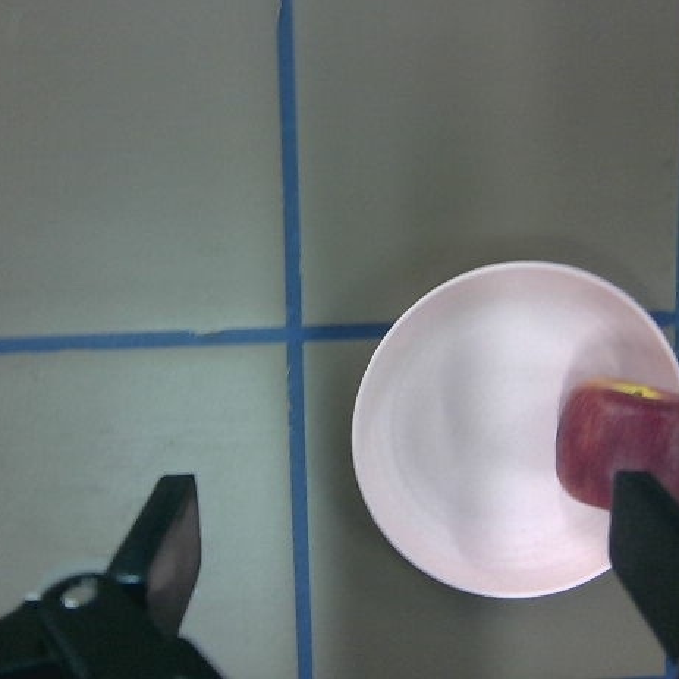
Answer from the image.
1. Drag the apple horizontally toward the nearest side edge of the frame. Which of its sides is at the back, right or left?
left
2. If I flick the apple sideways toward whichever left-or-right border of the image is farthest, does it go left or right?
left
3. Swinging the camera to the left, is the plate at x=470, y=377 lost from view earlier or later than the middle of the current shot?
earlier
